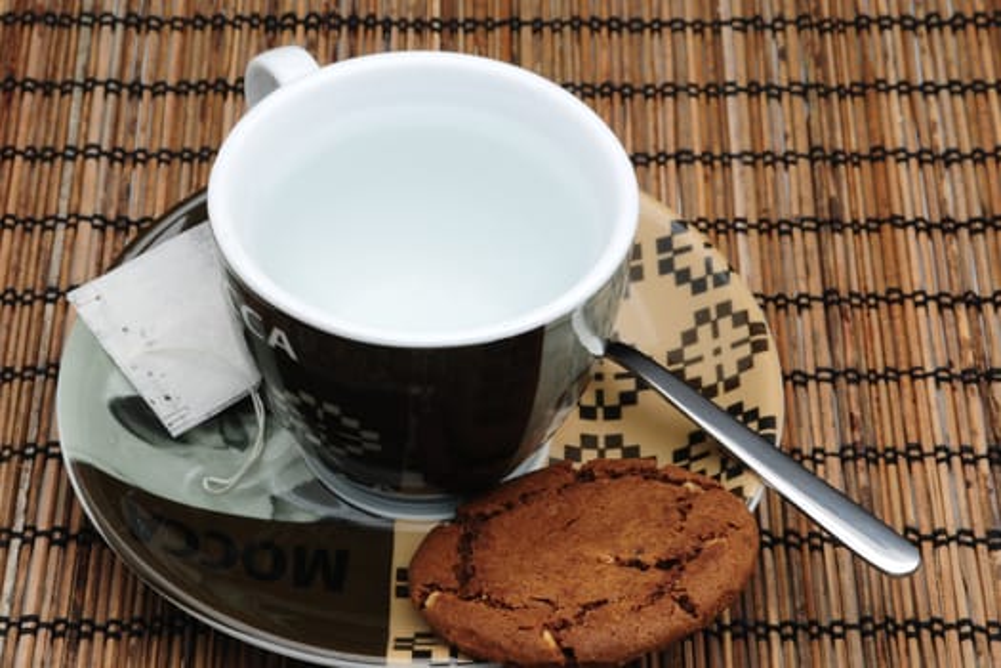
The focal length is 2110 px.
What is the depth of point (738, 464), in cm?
43.3
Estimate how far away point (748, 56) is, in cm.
56.7
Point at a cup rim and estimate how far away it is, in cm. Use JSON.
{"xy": [422, 338], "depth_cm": 38.6}
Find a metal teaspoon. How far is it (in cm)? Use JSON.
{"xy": [776, 468], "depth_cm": 42.7}
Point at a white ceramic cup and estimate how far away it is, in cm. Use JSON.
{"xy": [418, 258], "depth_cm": 45.6}
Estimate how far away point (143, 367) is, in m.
0.447
